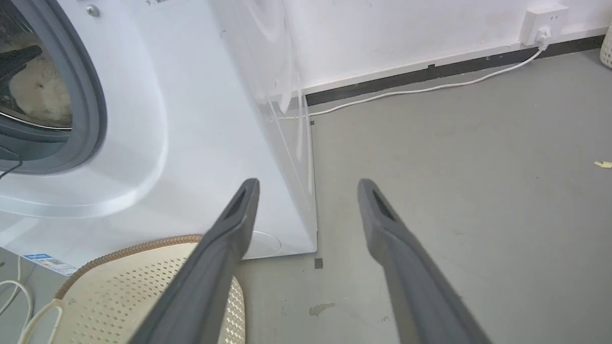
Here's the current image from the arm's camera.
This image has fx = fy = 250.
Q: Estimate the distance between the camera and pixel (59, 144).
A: 13.4 inches
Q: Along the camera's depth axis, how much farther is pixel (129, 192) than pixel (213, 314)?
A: 11.0 inches
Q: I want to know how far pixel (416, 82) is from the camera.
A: 30.2 inches
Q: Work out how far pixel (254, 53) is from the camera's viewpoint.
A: 10.1 inches
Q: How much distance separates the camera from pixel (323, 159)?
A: 26.2 inches
